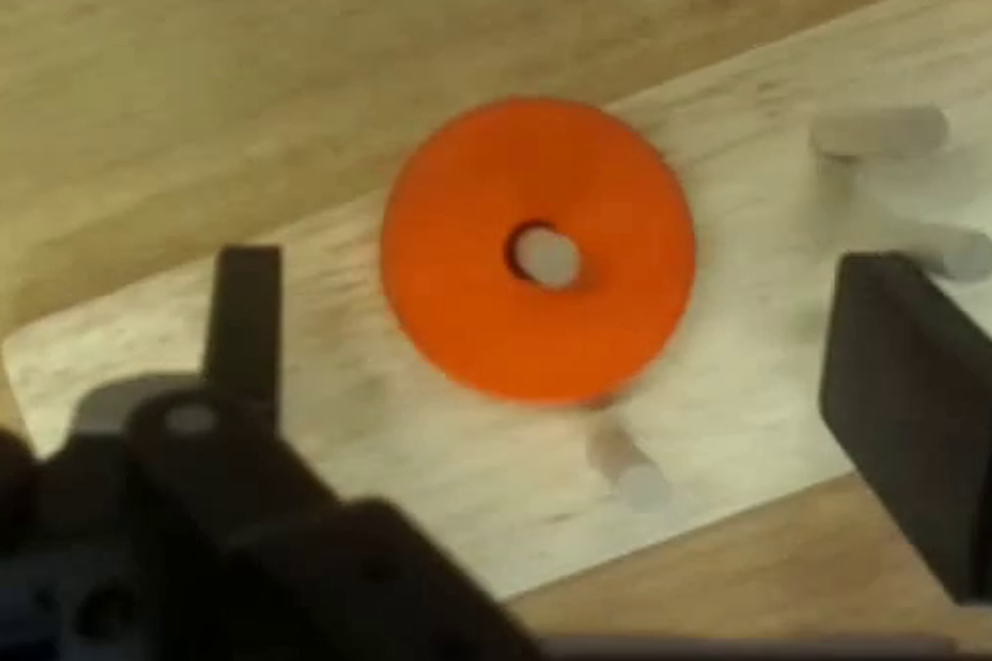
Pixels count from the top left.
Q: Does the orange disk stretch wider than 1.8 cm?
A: yes
